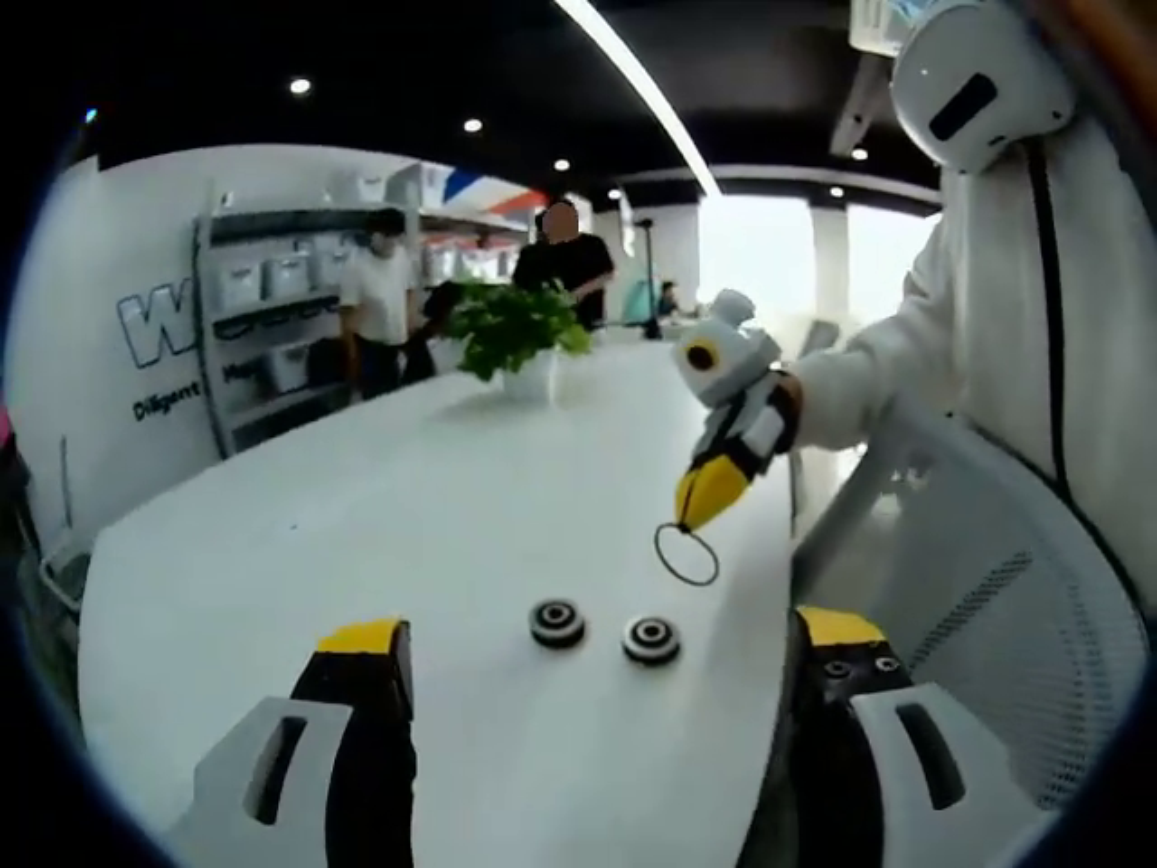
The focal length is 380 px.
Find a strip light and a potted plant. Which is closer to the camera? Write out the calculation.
Strip light: at (669, 122), depth ~ 229.4 cm
Potted plant: at (512, 330), depth ~ 82.0 cm
Compare the depths: 82.0 < 229.4
Closer: potted plant
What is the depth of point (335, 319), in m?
2.18
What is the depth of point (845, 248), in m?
3.74
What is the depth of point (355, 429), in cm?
81.6
